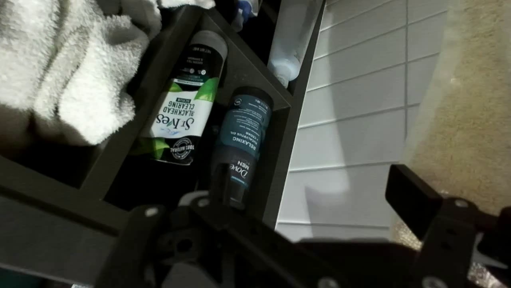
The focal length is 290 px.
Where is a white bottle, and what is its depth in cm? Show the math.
Pixel: (298, 11)
Opposite edges: (274, 35), (308, 44)
Size in pixels = √((308 − 274)² + (44 − 35)²) = 35 px
Physical size ≈ 5.5 cm
Depth = focal length × physical size ÷ size in pixels = 290 × 5.5 ÷ 35 = 45.6 cm
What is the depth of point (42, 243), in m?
0.19
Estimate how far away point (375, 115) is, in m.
0.36
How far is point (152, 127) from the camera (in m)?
0.31
